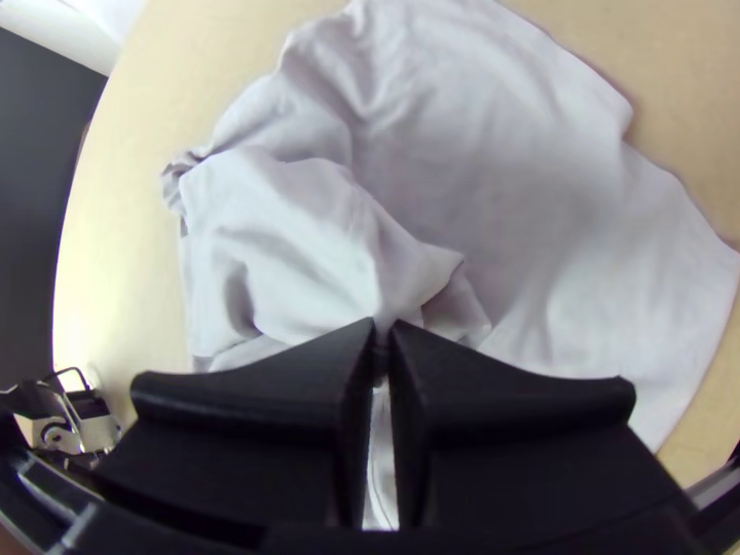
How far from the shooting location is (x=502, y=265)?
18.6 centimetres

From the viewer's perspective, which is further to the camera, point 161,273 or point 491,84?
point 161,273

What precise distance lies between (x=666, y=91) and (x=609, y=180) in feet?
0.274

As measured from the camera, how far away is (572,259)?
171mm

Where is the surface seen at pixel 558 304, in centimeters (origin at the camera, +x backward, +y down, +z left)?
(-17.4, 1.7, -10.3)

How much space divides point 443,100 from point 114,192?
402mm

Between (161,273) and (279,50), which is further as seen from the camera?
(161,273)

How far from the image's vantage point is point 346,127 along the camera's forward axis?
216 mm

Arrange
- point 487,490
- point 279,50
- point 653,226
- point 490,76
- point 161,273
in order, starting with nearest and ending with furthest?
point 487,490
point 653,226
point 490,76
point 279,50
point 161,273

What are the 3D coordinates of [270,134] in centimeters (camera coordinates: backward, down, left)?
(-21.9, -9.6, 6.8)

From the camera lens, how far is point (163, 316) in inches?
11.70

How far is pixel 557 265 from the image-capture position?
0.174 meters

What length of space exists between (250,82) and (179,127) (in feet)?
0.329

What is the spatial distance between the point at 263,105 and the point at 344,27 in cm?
9.3

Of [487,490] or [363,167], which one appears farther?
[363,167]

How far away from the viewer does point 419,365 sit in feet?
0.208

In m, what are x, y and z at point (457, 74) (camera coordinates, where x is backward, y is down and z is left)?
(-0.195, -0.130, -0.057)

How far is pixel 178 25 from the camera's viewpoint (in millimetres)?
330

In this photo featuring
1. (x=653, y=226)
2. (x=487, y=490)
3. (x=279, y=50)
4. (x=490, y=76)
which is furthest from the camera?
(x=279, y=50)

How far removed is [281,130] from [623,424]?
9.28 inches

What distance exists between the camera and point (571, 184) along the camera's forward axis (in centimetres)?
17.1

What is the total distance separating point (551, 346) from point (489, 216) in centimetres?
8.2

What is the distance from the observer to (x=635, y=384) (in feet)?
0.509
